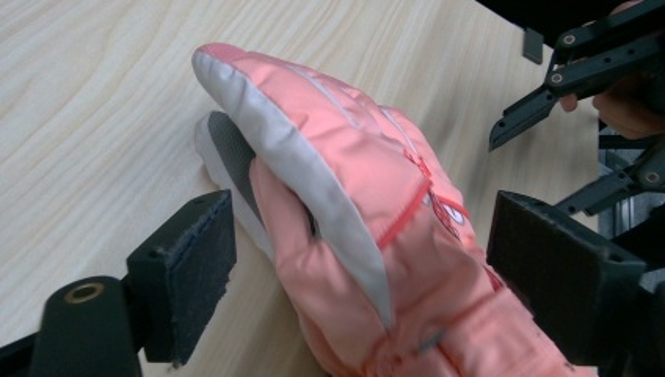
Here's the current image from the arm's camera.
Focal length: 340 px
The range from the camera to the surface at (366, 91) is 250 mm.
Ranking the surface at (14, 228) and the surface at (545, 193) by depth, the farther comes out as the surface at (545, 193).
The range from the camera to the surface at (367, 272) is 99 mm.
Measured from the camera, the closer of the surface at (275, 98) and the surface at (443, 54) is the surface at (275, 98).
